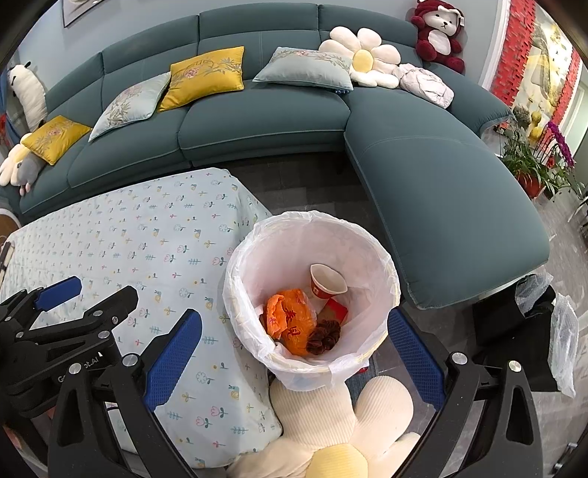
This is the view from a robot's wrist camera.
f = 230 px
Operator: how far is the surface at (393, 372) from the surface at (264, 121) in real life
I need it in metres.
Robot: 1.021
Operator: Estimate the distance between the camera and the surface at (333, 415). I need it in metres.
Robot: 0.324
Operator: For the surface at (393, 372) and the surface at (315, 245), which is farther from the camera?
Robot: surface at (393, 372)
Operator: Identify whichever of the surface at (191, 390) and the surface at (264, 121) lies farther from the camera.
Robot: surface at (264, 121)
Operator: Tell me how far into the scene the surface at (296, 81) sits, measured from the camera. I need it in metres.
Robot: 0.825
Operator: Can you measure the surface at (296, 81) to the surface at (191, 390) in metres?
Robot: 1.072
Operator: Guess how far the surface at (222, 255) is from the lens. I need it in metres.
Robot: 0.371
